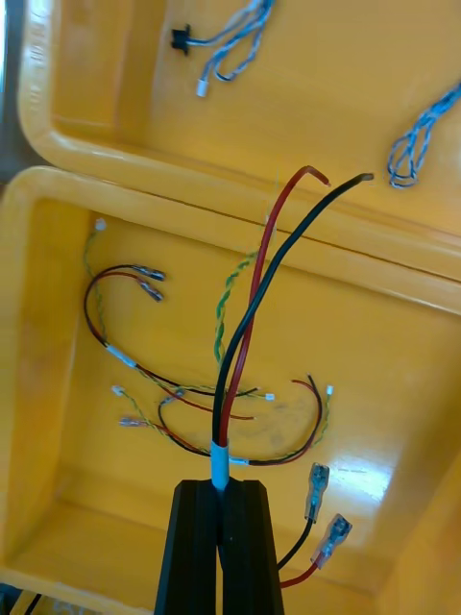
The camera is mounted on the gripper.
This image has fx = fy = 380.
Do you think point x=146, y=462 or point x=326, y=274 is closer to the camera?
point x=326, y=274

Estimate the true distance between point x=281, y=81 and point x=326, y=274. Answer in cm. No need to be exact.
12

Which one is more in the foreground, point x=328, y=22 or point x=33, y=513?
point x=328, y=22

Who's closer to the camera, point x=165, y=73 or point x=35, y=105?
point x=35, y=105

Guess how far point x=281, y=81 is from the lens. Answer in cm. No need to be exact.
21

